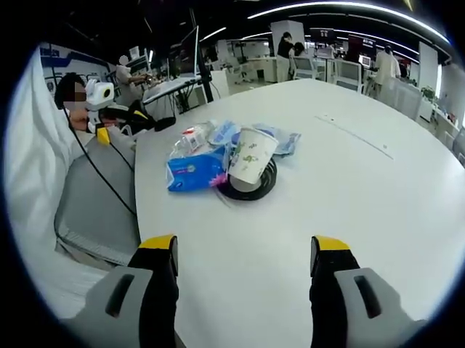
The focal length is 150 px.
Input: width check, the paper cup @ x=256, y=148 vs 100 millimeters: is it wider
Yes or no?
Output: No
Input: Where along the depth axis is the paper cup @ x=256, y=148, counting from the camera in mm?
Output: 232
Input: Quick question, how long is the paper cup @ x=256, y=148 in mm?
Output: 80
